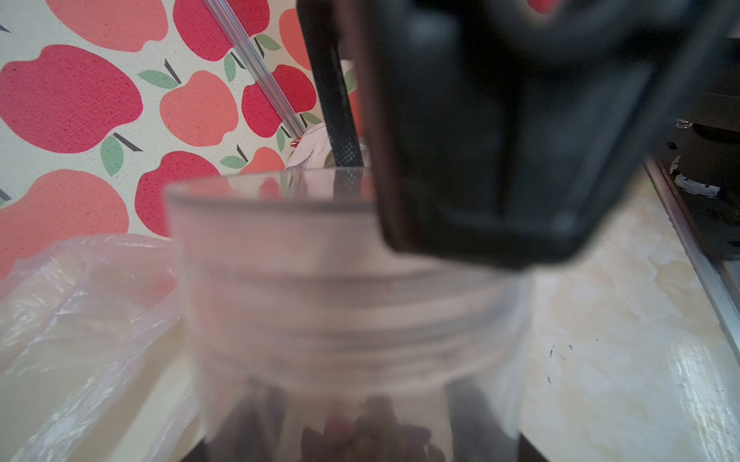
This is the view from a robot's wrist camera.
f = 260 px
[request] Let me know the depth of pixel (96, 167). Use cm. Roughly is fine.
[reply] ~45 cm
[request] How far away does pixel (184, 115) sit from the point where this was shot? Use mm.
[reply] ~567 mm
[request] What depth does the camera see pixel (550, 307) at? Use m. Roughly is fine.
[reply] ~0.28 m
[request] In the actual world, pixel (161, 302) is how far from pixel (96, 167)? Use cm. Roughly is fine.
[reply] ~42 cm
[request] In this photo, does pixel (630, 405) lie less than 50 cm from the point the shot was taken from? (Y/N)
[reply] Y
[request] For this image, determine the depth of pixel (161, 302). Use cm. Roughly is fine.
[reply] ~20 cm
